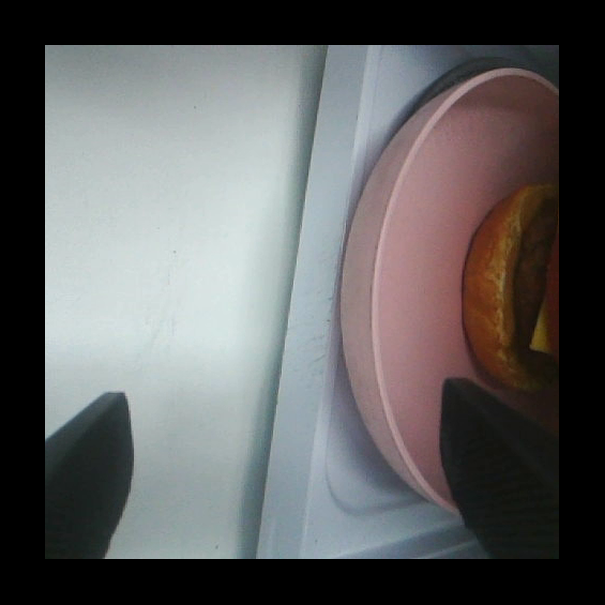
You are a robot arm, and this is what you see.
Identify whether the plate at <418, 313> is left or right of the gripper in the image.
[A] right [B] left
A
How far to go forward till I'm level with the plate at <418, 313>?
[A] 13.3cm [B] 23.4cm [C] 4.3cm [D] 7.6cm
A
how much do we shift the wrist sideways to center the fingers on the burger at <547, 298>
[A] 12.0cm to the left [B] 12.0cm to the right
B
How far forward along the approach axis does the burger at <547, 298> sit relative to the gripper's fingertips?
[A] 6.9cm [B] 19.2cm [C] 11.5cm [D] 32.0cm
C
